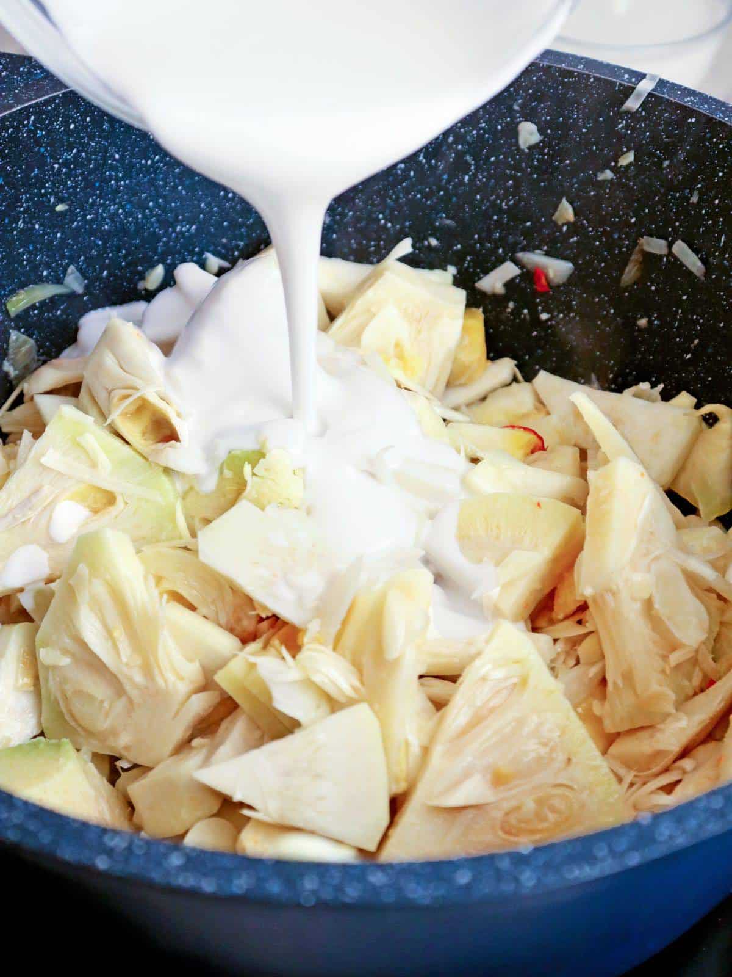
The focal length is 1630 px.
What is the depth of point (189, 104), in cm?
34.3
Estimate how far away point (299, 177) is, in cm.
35.9
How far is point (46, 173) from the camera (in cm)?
43.3
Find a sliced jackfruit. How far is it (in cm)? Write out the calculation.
Pixel: (504, 765)
Endpoints: (439, 857), (559, 685)
Span in pixels = sqrt((559 - 439)**2 + (857 - 685)**2) = 210 px
Physical span ~ 4.2 cm
Distance = focal length * physical span / span in pixels = 1630 * 4.2 / 210 = 32.6 cm
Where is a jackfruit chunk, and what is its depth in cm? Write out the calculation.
Pixel: (637, 597)
Endpoints: (620, 458), (651, 724)
Span in pixels = sqrt((651 - 620)**2 + (724 - 458)**2) = 268 px
Physical span ~ 6.2 cm
Distance = focal length * physical span / span in pixels = 1630 * 6.2 / 268 = 37.7 cm
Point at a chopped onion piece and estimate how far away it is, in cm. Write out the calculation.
Pixel: (33, 296)
Endpoints: (5, 307), (68, 286)
Span in pixels = sqrt((68 - 5)**2 + (307 - 286)**2) = 66 px
Physical span ~ 1.8 cm
Distance = focal length * physical span / span in pixels = 1630 * 1.8 / 66 = 44.5 cm
